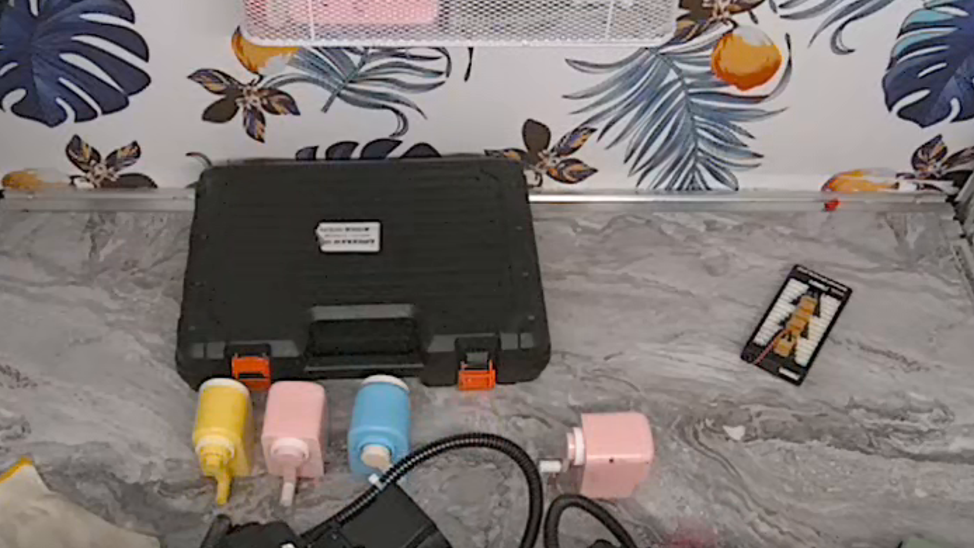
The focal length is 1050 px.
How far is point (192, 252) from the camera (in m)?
1.111
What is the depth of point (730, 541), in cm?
97.1
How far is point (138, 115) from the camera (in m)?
1.197
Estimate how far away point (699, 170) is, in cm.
127.0
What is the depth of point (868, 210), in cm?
126.8
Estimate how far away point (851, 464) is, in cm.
102.1
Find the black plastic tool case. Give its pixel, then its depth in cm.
(316, 259), 108.8 cm
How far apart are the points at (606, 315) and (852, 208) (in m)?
0.372
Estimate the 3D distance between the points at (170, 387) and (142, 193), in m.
0.323
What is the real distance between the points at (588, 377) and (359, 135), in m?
0.390
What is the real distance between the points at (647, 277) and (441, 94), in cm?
30.8
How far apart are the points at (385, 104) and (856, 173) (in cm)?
58.0
